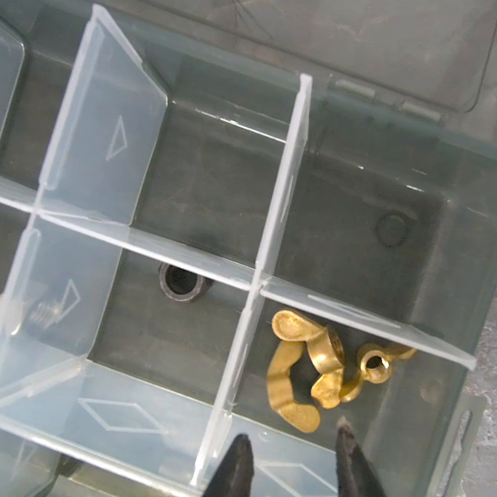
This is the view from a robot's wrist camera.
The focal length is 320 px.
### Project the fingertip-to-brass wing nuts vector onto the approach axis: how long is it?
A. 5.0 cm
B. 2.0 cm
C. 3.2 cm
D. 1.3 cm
A

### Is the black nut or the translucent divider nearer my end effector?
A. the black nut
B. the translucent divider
B

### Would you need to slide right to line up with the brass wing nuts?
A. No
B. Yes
B

